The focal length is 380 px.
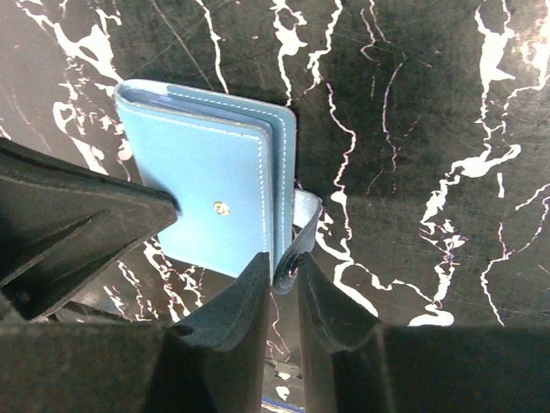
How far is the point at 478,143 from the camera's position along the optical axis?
13.0 centimetres

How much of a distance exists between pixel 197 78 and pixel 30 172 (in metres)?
0.072

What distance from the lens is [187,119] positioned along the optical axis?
0.502 feet

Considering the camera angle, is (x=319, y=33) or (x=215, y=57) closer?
(x=319, y=33)

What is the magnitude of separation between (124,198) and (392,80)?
122mm

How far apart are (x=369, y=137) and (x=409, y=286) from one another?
0.286 ft

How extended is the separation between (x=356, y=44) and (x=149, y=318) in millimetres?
298

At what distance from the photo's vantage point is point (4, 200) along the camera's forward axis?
140 millimetres

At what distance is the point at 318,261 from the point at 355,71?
0.106m

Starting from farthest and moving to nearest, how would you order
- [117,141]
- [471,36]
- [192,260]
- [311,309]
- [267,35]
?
[192,260], [117,141], [267,35], [471,36], [311,309]

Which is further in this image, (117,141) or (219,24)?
(117,141)

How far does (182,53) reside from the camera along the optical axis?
0.150 meters

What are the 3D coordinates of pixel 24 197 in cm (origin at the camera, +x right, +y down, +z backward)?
(-9.4, -0.3, -14.4)

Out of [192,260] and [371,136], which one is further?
[192,260]

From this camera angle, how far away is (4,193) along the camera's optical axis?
5.47 inches

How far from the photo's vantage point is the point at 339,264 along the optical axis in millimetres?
198

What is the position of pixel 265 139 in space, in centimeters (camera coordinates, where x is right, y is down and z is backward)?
(-0.3, -2.5, -14.5)

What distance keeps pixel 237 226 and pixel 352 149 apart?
0.229 ft

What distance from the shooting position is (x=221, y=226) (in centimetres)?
19.2

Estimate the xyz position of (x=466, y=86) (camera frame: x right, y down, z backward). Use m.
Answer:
(0.062, -0.039, -0.120)

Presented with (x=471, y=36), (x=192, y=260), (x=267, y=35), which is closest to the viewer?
(x=471, y=36)

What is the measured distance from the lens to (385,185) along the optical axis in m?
0.156

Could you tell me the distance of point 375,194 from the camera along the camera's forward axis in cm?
16.1
